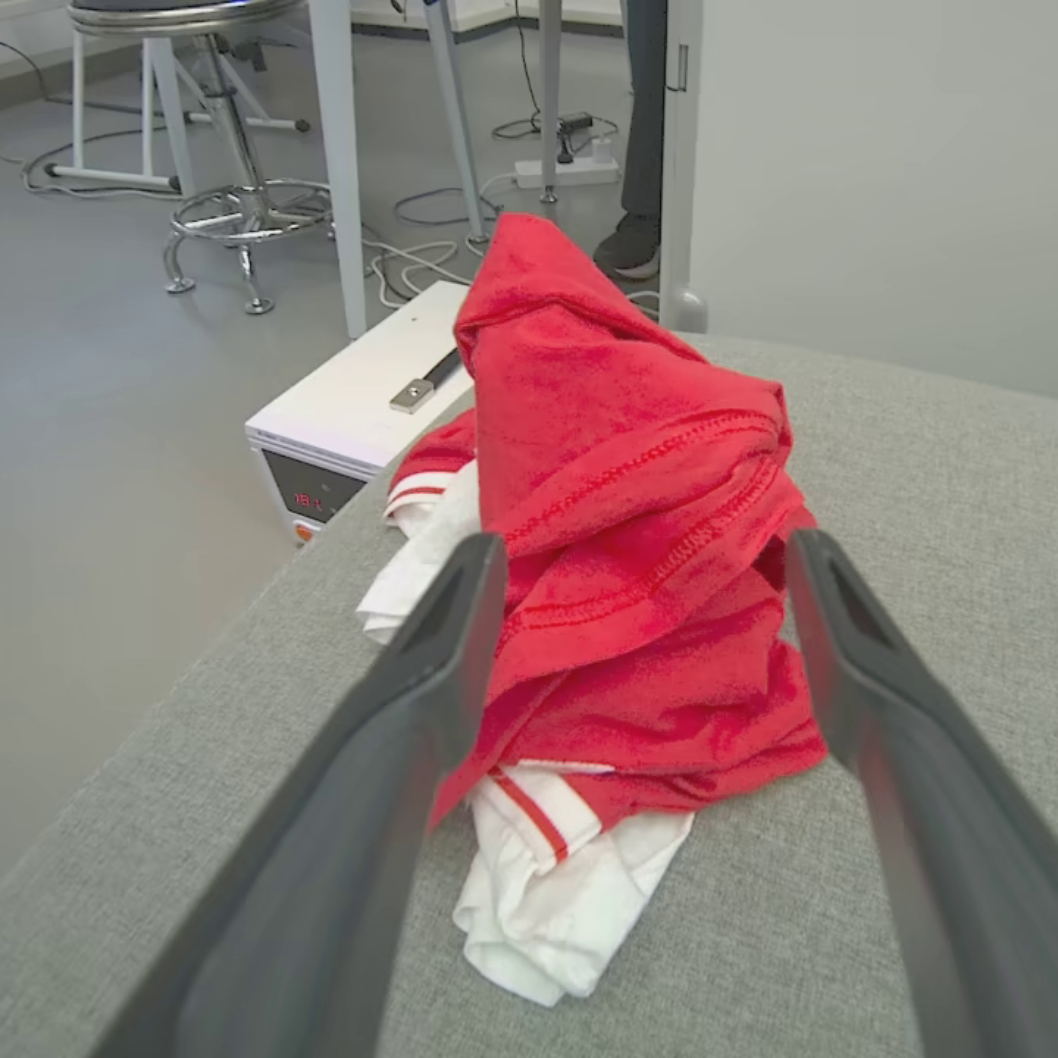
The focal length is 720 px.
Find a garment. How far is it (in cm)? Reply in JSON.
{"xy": [622, 545], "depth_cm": 19.9}
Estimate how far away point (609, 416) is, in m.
0.199
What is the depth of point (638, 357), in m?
0.205
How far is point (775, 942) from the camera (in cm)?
18.8
